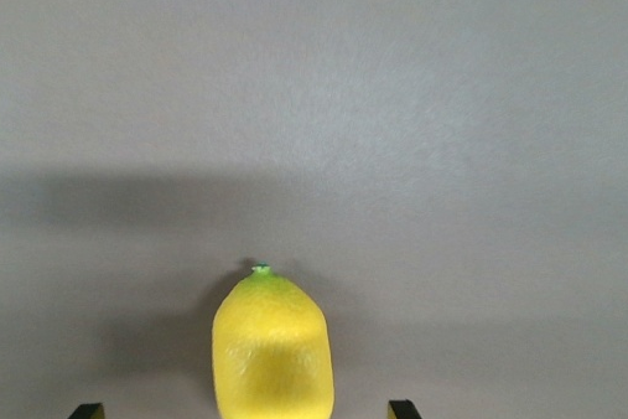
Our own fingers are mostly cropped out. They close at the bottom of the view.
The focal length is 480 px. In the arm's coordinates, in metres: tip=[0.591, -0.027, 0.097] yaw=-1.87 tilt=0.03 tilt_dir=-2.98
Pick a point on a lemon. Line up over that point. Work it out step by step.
Lemon: pixel (271, 353)
Where the gripper would land: (251, 355)
Offset right in the image ~ 0.008 m
Offset up in the image ~ 0.000 m
Image right, in the arm's axes = (cos(yaw), sin(yaw)) = (cos(-1.87), sin(-1.87)) = (-0.295, -0.956)
Image up, in the arm's axes = (-sin(yaw), cos(yaw)) = (0.956, -0.295)
Move = offset right * image right + offset up * image up = 0.008 * (-0.295, -0.956) + 0.000 * (0.956, -0.295) = (-0.002, -0.008) m
New position = tip + move = (0.591, -0.027) + (-0.002, -0.008) = (0.589, -0.035) m
Distance to move = sqrt((-0.002)**2 + (-0.008)**2) = 0.008 m
Lined up already (within 0.02 m)? 0.008 < 0.02, so yes
